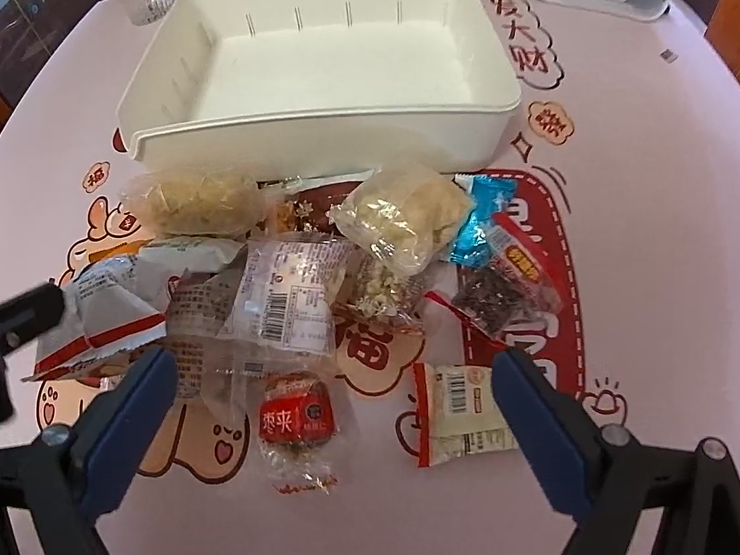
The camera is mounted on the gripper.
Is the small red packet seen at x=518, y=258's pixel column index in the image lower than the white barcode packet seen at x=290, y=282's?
no
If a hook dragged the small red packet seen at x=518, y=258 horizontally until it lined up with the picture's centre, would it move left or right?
left
